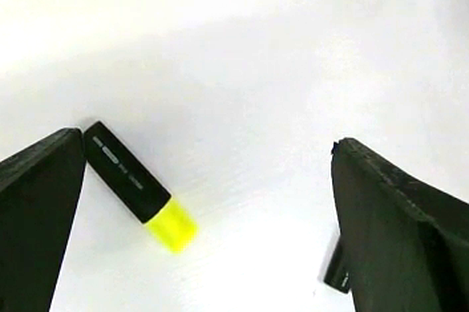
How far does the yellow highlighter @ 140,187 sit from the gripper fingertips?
~213 millimetres
